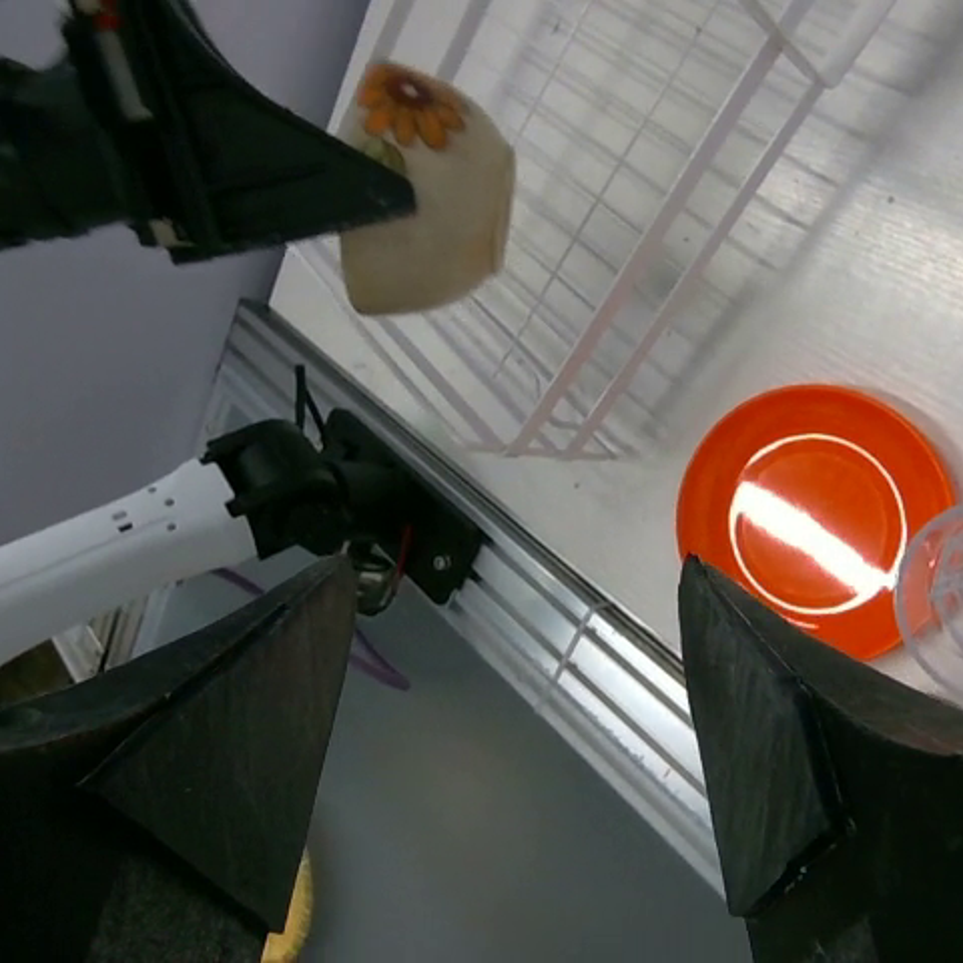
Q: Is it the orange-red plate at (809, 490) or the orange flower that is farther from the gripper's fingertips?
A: orange-red plate
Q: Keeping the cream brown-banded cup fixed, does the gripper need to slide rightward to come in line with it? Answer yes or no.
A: No.
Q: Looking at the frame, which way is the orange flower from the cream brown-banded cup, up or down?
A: up
